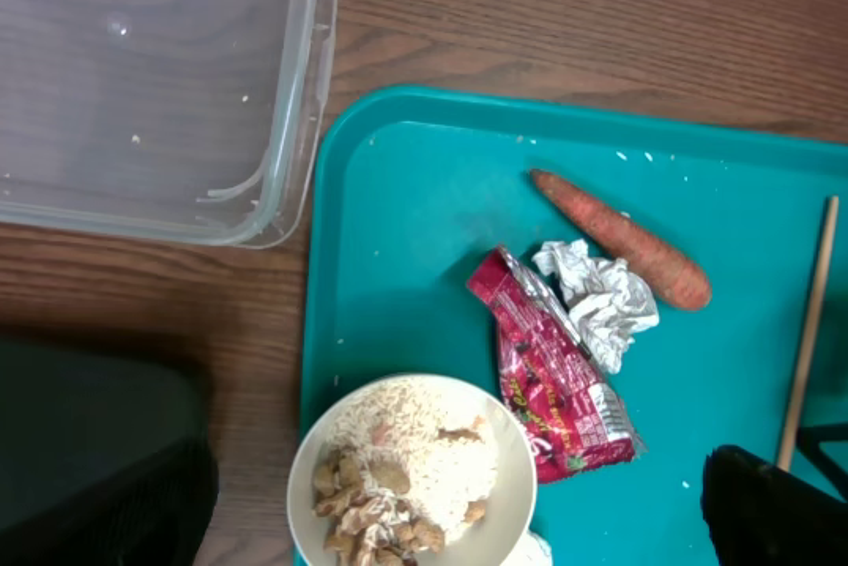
Prompt: Rotating the image by a full turn, which half holds the red wrapper, left or right?
Response: right

Prompt: Would telling the robot to swing its gripper leftward in the camera frame send it away from it or toward it, with respect to the red wrapper?
Response: away from it

